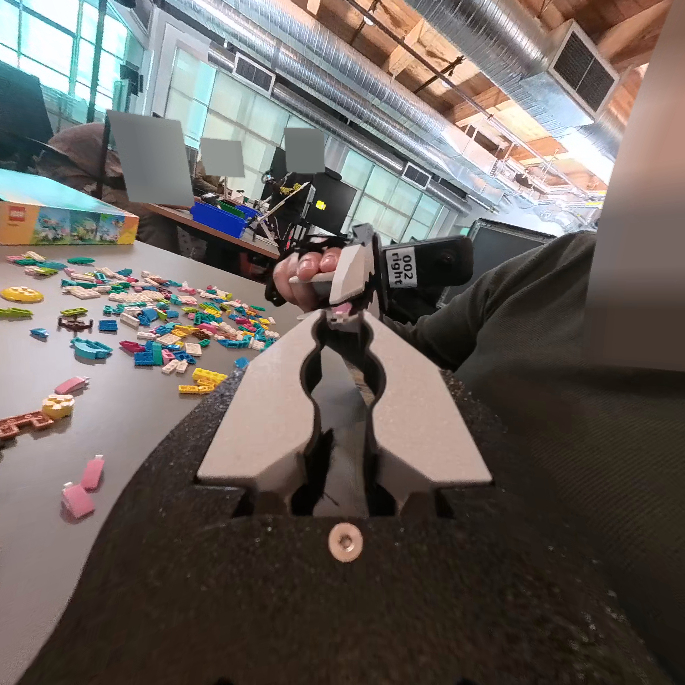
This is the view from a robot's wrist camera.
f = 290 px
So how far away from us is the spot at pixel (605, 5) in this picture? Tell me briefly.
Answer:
I'd estimate 2.5 m.
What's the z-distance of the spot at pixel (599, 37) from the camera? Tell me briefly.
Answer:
The depth is 2.7 m.
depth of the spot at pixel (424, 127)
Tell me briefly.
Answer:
I'd estimate 4.4 m.
